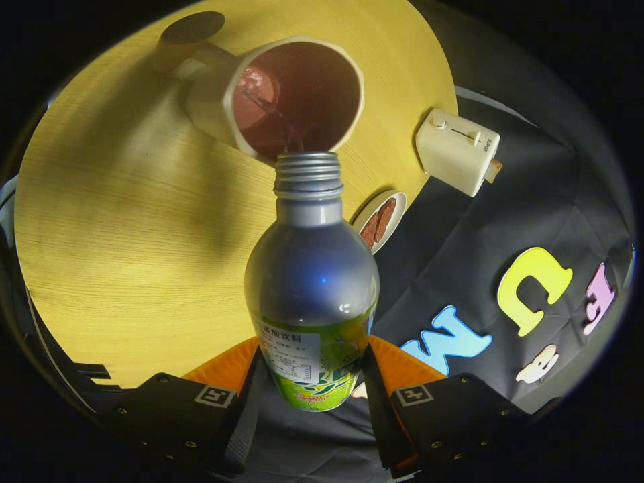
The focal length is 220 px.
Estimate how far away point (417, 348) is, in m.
0.668
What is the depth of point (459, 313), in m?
0.605
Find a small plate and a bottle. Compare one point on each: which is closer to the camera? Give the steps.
Small plate: pixel (376, 203), depth: about 44.3 cm
Bottle: pixel (310, 280), depth: about 7.9 cm
Compare the depths: 7.9 < 44.3
Answer: bottle
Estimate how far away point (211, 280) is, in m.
0.323
